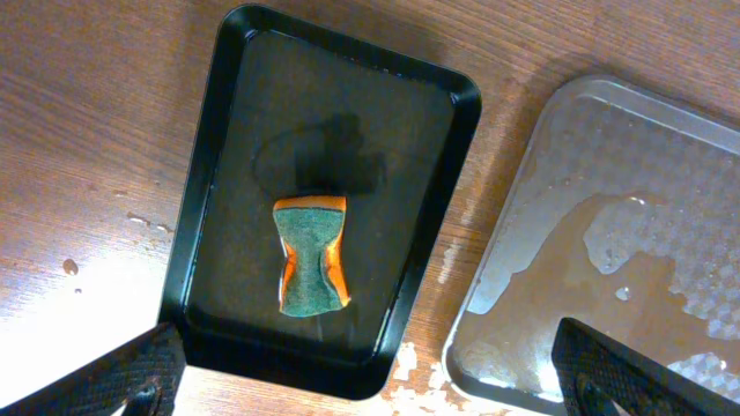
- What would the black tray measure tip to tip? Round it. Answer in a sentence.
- That's around 28 cm.
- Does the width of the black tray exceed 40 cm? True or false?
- false
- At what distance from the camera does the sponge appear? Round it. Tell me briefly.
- Roughly 28 cm from the viewpoint.
